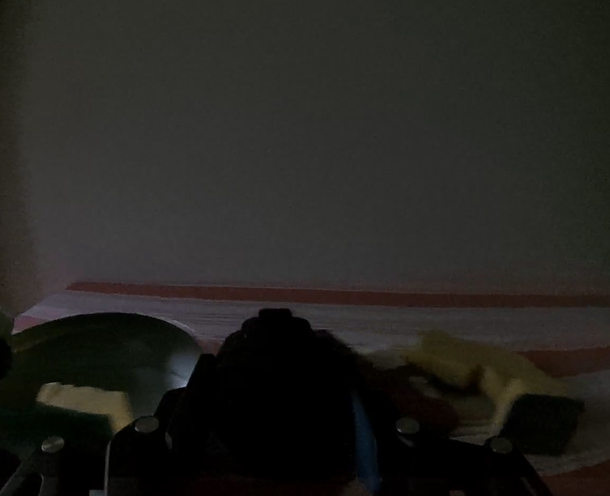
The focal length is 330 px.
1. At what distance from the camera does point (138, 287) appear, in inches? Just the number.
22
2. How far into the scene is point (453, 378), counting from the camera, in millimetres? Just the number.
164
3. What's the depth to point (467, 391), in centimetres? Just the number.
16
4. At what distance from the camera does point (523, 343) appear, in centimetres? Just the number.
35
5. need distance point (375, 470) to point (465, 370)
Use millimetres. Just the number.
125
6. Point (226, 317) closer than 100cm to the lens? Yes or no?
Yes.
